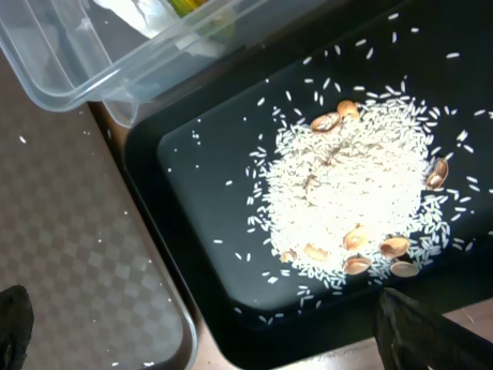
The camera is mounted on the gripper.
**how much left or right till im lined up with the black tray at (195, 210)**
left: 0.003m

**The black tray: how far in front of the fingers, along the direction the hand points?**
0.164m

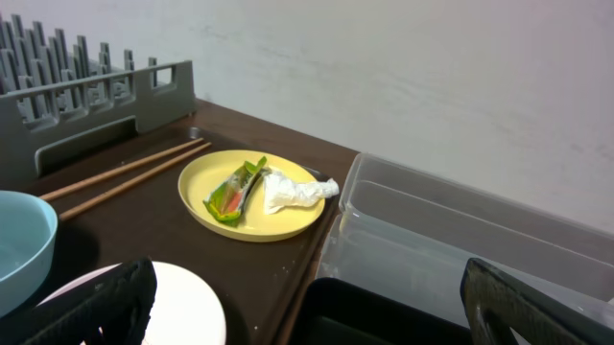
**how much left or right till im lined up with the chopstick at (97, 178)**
left: 0.250m

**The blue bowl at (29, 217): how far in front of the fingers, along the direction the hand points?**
0.149m

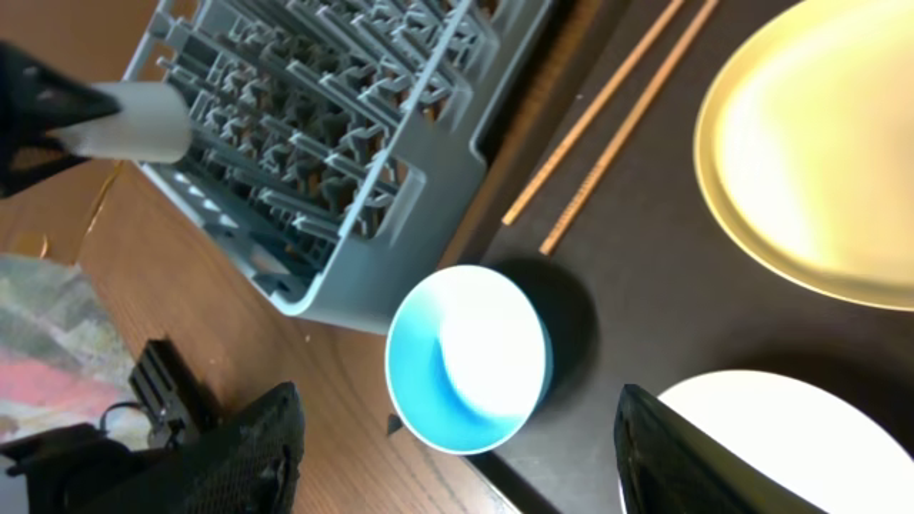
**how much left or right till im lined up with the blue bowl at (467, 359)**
right: 0.010m

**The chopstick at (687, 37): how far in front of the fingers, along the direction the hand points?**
0.274m

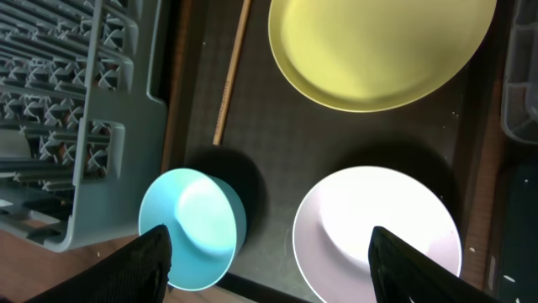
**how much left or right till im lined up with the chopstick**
left: 0.042m

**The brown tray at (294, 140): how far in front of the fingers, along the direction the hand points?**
0.186m

